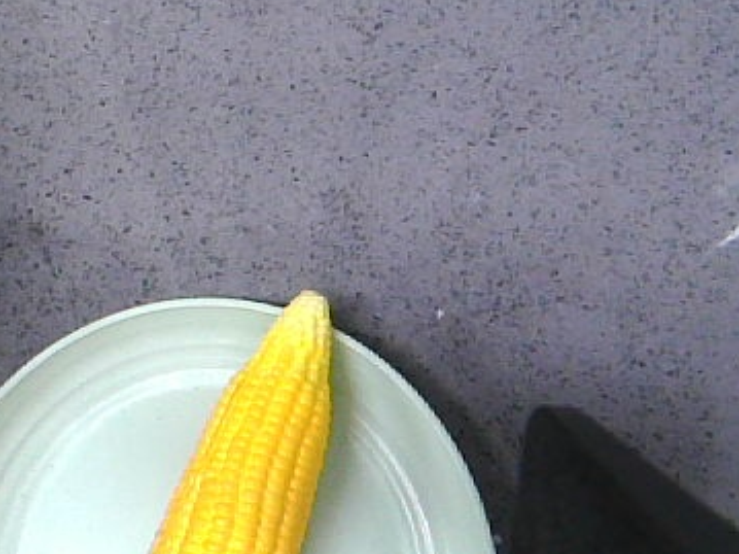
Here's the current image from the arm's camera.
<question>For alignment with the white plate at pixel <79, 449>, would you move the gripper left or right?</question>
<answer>For the white plate at pixel <79, 449>, it's left.</answer>
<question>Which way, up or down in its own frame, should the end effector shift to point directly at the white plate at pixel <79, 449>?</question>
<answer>It's down in the gripper's frame.</answer>
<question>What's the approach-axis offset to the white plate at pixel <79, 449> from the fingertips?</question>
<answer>21.9 cm in the pointing direction.</answer>
